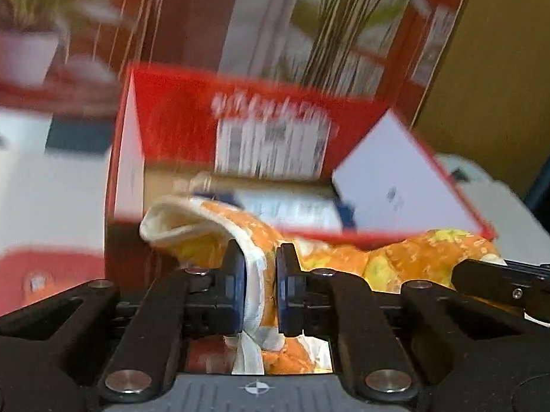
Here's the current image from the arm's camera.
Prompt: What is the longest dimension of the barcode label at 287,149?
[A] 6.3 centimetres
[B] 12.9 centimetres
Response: B

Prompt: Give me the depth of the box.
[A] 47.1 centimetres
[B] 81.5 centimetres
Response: A

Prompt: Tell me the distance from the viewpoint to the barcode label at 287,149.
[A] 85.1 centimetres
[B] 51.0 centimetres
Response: B

